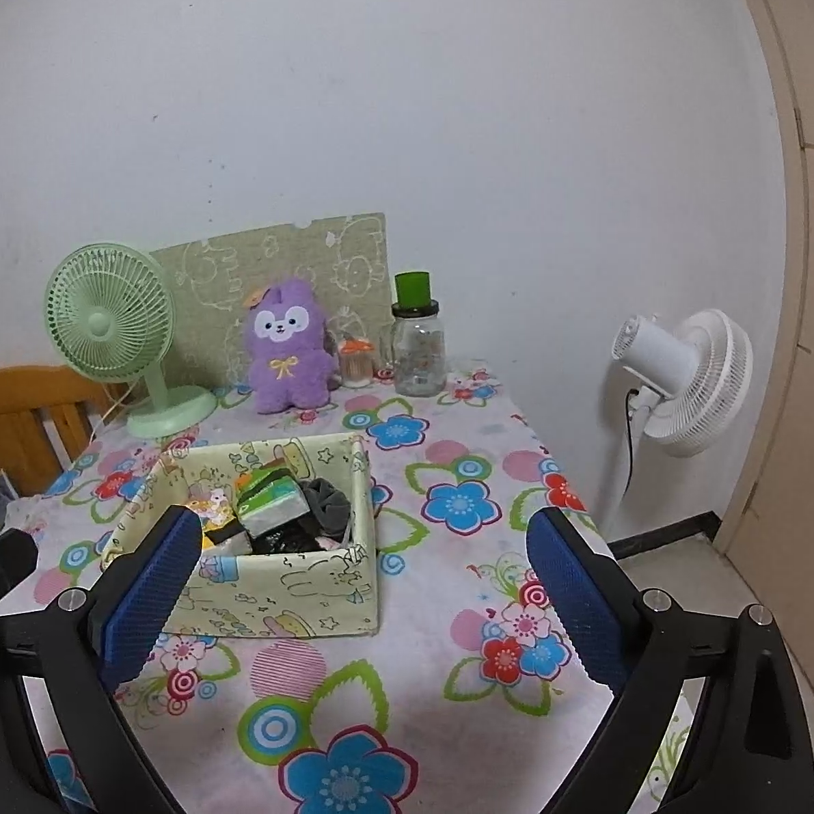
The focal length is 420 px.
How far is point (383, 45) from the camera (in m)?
0.536
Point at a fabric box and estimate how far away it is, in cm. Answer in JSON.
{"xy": [311, 593], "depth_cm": 25.3}
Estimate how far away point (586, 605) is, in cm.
7.7
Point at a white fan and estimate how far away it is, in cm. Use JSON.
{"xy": [694, 371], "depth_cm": 56.5}
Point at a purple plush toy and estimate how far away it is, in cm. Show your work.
Pixel: (292, 368)
Edges: (246, 349), (323, 341)
Apparent size = sqrt((323 - 246)**2 + (349 - 341)**2) = 77 px
True size ~ 12.6 cm
Distance from the camera = focal length * true size / apparent size = 420 * 12.6 / 77 = 68.7 cm
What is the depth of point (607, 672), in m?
0.062
